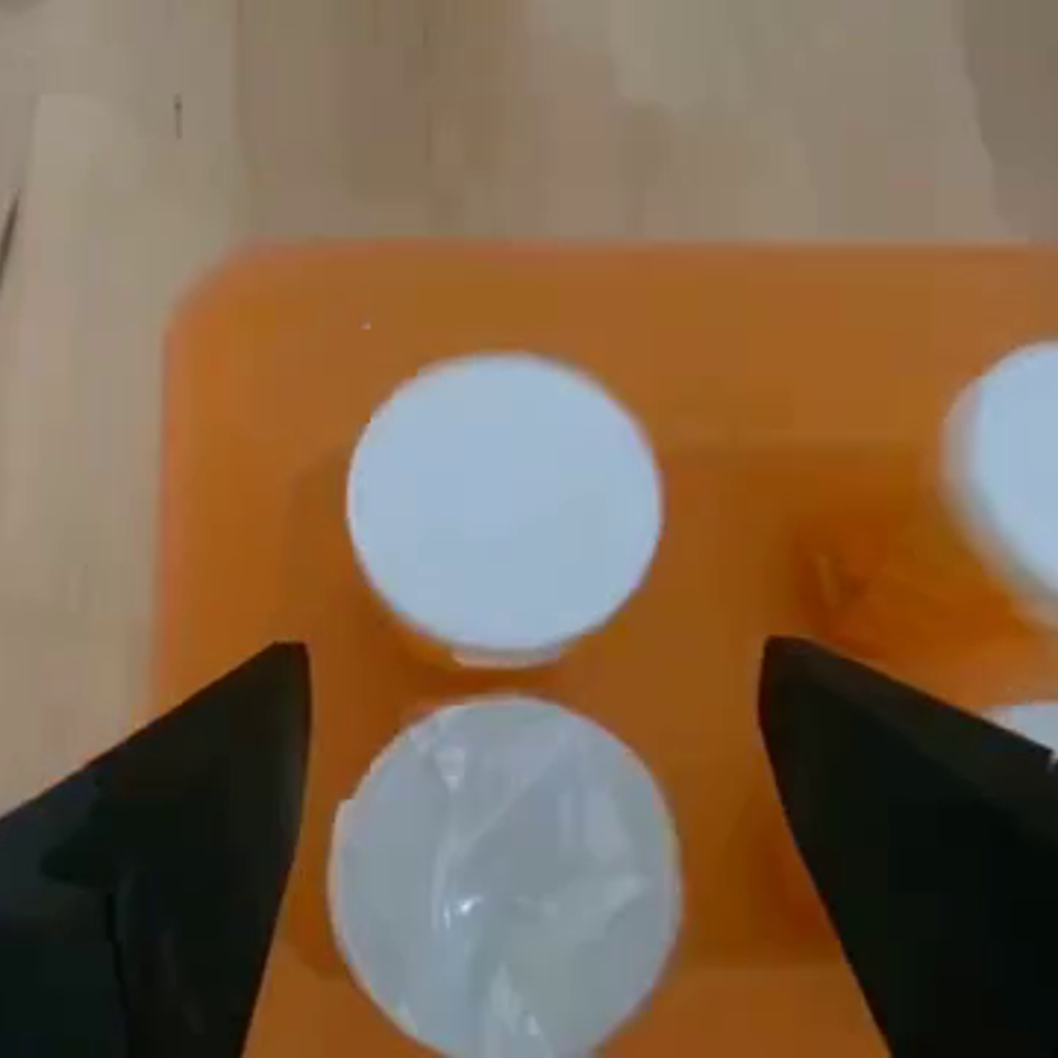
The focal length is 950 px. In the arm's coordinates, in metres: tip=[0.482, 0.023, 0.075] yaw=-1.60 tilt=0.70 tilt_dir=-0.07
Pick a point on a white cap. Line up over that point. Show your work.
White cap: pixel (506, 850)
Spot straight below the gripper: (545, 707)
Gap right in the picture: about -0.004 m
Gap up in the picture: about -0.018 m
Picture right, in the arm's axes = (cos(yaw), sin(yaw)) = (cos(-1.60), sin(-1.60)) = (-0.029, -1.000)
Picture up, in the arm's axes = (-sin(yaw), cos(yaw)) = (1.000, -0.029)
Move = gap right * picture right + gap up * picture up = -0.004 * (-0.029, -1.000) + (-0.018) * (1.000, -0.029) = (-0.018, 0.005) m
New position = tip + move = (0.482, 0.023) + (-0.018, 0.005) = (0.464, 0.028) m
Length of the move = sqrt((-0.018)^2 + 0.005^2) = 0.019 m
Lined up before the move (within 0.02 m)? 0.019 < 0.02, so yes
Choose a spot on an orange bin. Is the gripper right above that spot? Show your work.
Orange bin: pixel (789, 354)
Spot straight below the gripper: (545, 707)
Gap right in the picture: about 0.065 m
Gap up in the picture: about 0.090 m
Picture right, in the arm's axes = (cos(yaw), sin(yaw)) = (cos(-1.60), sin(-1.60)) = (-0.029, -1.000)
Picture up, in the arm's axes = (-sin(yaw), cos(yaw)) = (1.000, -0.029)
Move = gap right * picture right + gap up * picture up = 0.065 * (-0.029, -1.000) + 0.090 * (1.000, -0.029) = (0.088, -0.068) m
New position = tip + move = (0.482, 0.023) + (0.088, -0.068) = (0.570, -0.045) m
Length of the move = sqrt(0.088^2 + (-0.068)^2) = 0.111 m
Lined up (within 0.02 m)? 0.111 >= 0.02, so no
